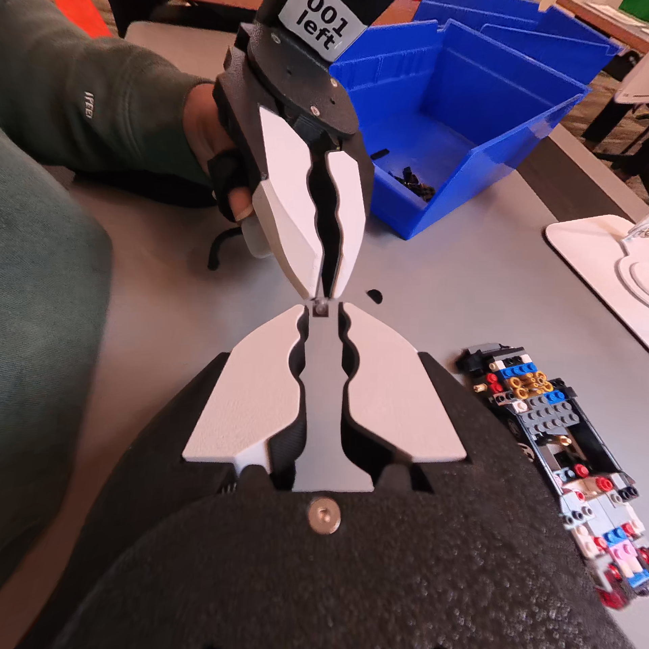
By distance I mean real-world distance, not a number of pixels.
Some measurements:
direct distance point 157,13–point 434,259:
72 centimeters
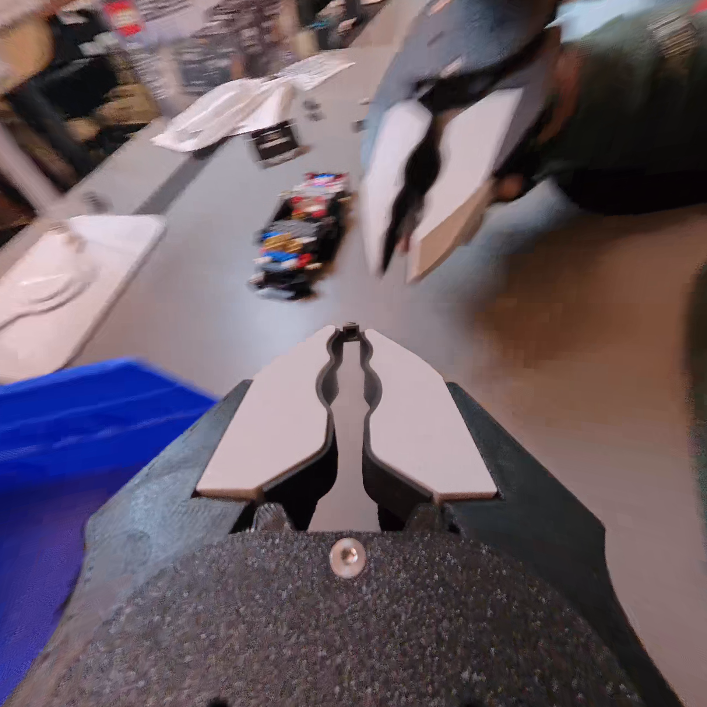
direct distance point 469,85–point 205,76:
54 centimeters
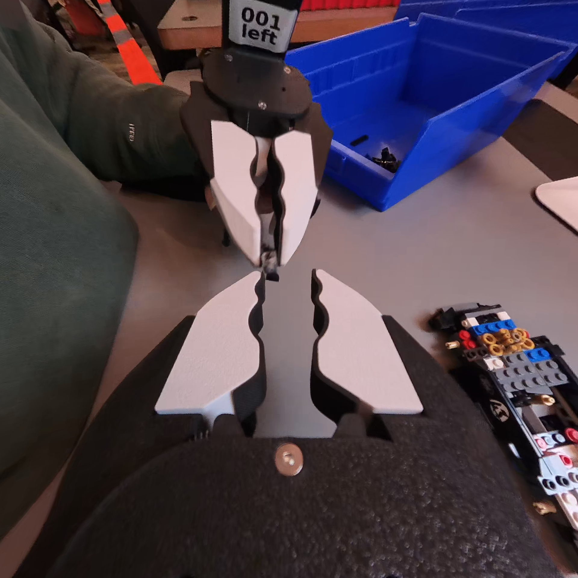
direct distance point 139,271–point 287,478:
26 centimeters
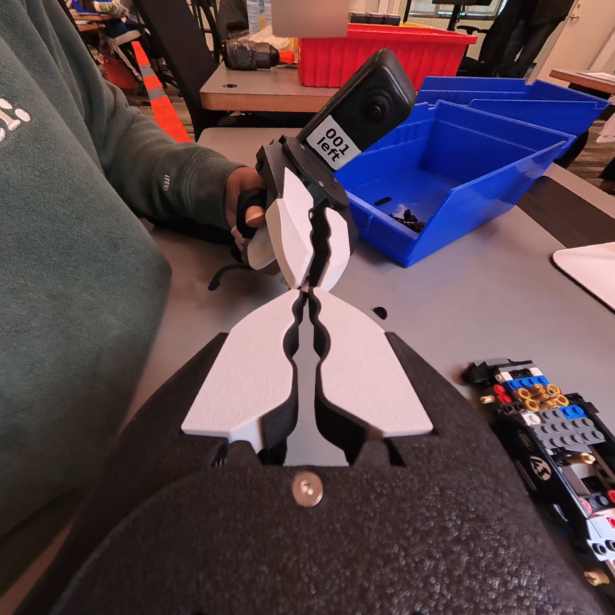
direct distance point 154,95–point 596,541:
250 centimeters
